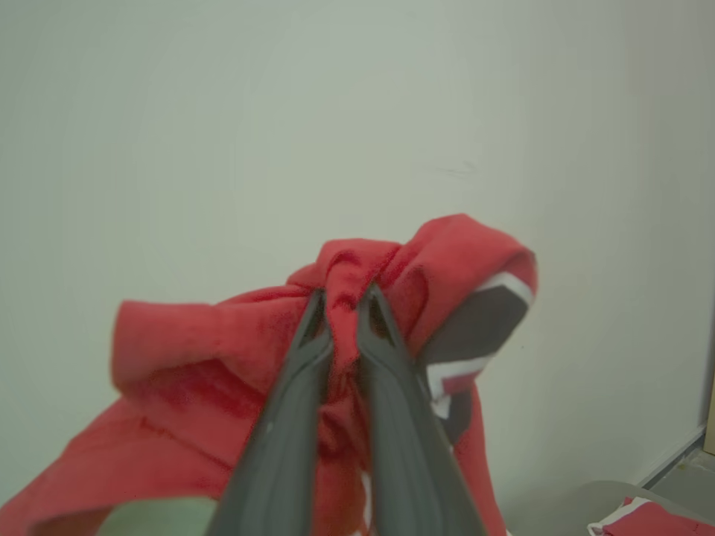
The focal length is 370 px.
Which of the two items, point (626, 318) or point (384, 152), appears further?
point (626, 318)

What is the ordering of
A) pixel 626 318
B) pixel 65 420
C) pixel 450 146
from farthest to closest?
pixel 626 318 → pixel 450 146 → pixel 65 420

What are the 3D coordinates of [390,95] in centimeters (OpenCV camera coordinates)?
(4.3, -22.3, 47.2)

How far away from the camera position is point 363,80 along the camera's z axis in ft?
1.482

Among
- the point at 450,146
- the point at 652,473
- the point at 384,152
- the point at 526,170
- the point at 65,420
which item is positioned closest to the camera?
the point at 65,420

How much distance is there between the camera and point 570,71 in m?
0.646

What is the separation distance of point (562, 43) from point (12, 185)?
80.3 cm

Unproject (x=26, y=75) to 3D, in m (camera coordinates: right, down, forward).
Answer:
(-0.292, -0.171, 0.294)

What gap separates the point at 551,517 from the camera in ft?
1.737

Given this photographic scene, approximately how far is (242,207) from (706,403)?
4.650ft

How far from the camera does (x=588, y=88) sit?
67.3 centimetres

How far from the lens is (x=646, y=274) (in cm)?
82.5

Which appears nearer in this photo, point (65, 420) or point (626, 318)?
point (65, 420)

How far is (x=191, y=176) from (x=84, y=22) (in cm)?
16.2

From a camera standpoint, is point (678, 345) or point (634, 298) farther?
point (678, 345)

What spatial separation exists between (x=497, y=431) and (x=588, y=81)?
25.74 inches

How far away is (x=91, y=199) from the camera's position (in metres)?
0.324

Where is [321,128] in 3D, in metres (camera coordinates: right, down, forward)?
(-0.043, -0.166, 0.430)

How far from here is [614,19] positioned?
70.2 cm

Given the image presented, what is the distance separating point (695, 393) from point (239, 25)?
139.0 centimetres

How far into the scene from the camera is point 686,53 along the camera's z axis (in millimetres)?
854

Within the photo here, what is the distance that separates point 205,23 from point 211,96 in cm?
7.2

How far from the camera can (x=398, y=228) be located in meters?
0.491
